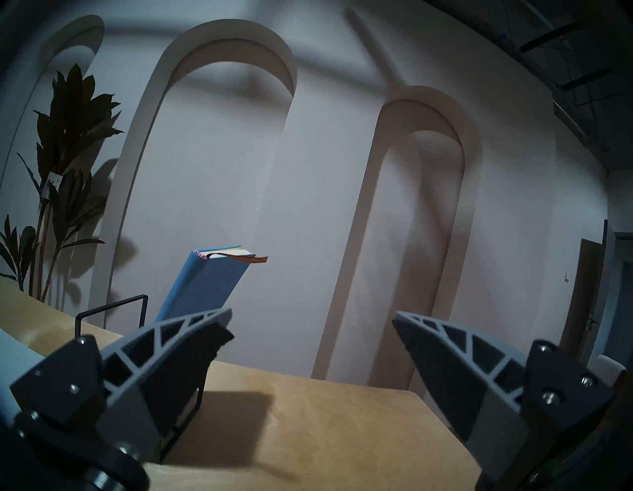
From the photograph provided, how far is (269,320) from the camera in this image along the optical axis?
4.162ft

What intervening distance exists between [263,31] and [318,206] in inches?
43.54

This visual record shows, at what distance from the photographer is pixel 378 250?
155.4cm

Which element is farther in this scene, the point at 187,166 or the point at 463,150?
the point at 463,150

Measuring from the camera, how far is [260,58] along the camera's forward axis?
137.9 cm

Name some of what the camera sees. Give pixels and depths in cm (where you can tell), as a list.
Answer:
- blue notebook (205, 288): 21.3 cm
- black wire stand (112, 305)

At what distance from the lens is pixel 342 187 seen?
1.306m

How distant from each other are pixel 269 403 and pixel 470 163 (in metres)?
1.877

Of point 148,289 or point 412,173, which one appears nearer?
point 148,289

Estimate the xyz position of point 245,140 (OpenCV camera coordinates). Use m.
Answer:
(-0.402, -0.619, 1.385)

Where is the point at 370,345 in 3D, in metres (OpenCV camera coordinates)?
(0.385, 0.672, 1.571)

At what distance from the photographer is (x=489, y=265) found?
148.6cm

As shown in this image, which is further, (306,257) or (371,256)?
(371,256)

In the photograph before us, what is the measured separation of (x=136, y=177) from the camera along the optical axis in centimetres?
128.9

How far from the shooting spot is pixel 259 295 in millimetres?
1256

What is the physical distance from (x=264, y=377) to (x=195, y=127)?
56.40 inches

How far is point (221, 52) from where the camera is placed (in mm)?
1335

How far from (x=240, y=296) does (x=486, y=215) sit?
5.270 ft
